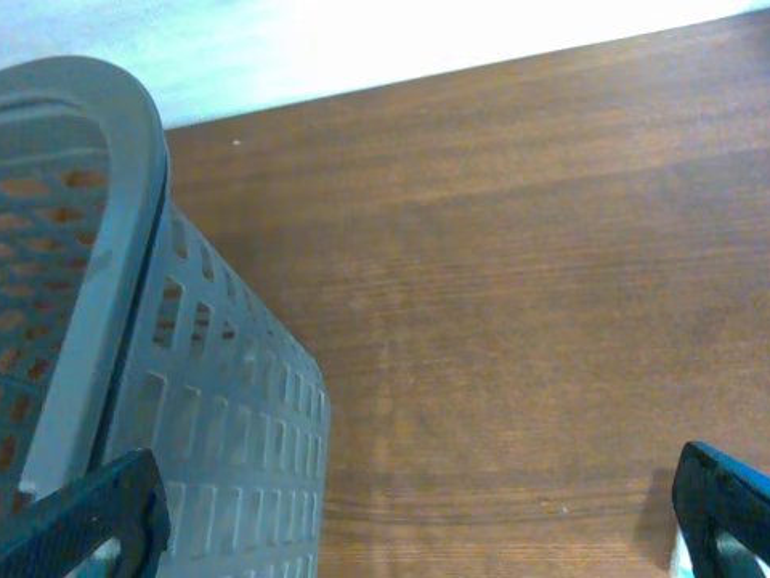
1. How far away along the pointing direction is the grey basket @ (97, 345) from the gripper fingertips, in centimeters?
5.0
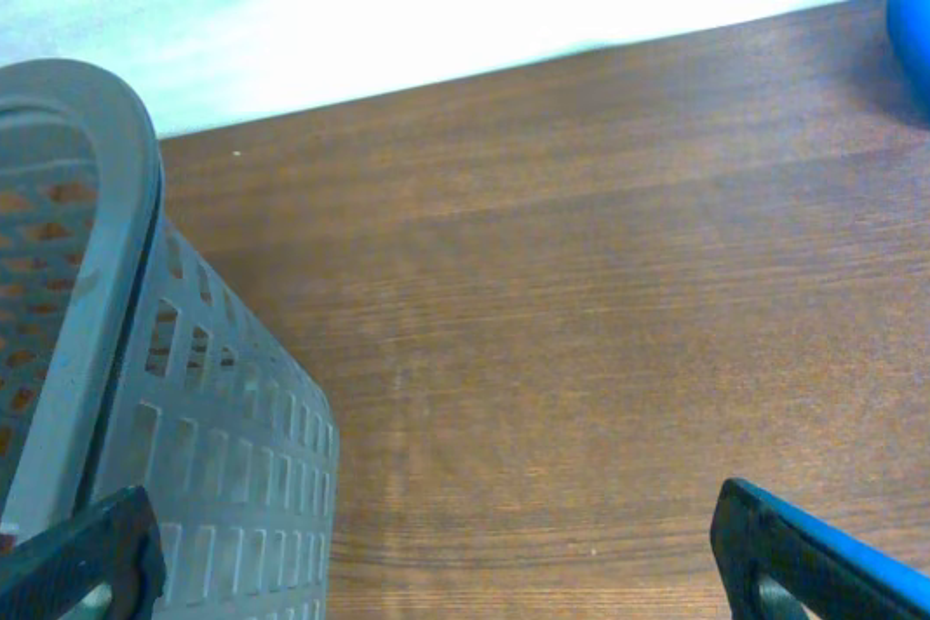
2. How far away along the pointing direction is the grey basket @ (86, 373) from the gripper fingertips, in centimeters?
5.0
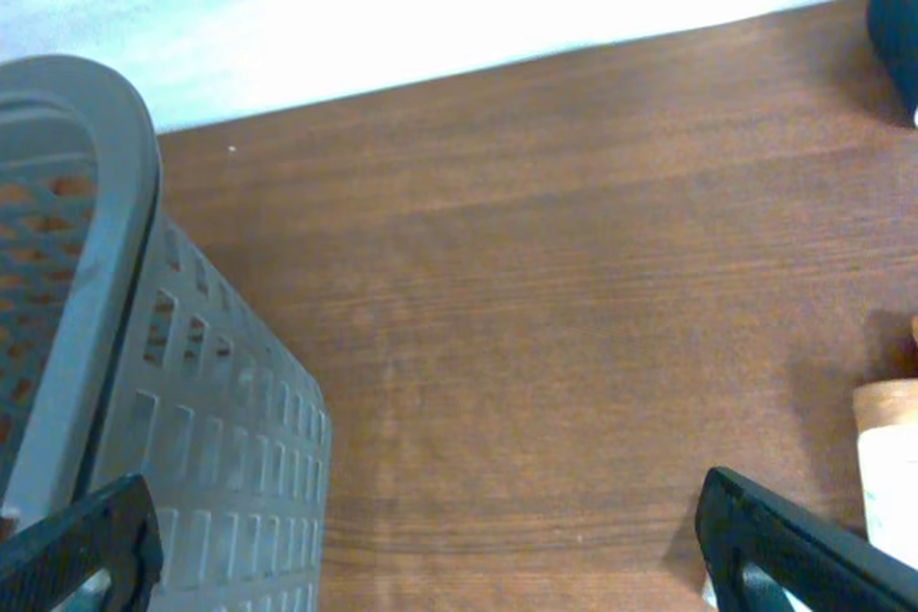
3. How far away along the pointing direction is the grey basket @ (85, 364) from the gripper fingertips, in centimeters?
4.9
